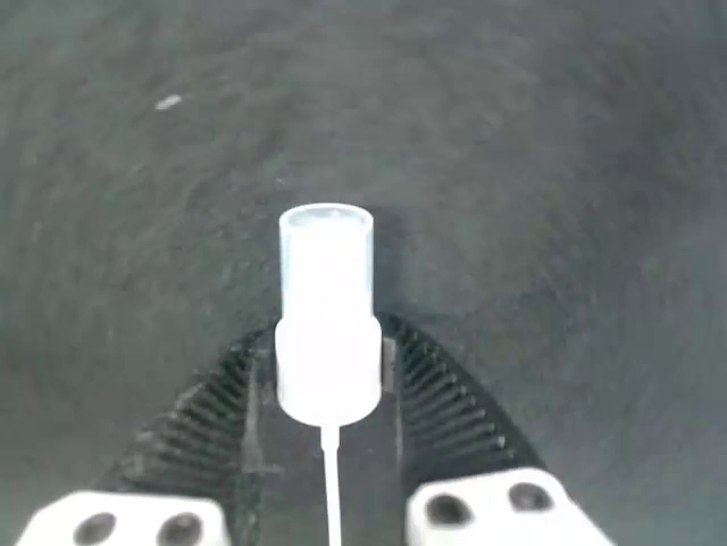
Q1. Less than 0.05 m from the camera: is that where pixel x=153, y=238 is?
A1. no

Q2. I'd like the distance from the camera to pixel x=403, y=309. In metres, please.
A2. 0.123 m

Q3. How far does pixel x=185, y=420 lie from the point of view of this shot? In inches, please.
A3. 3.6 in

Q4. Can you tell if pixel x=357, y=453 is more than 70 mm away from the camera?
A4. yes

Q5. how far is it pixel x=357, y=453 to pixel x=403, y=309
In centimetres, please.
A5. 4.6 cm

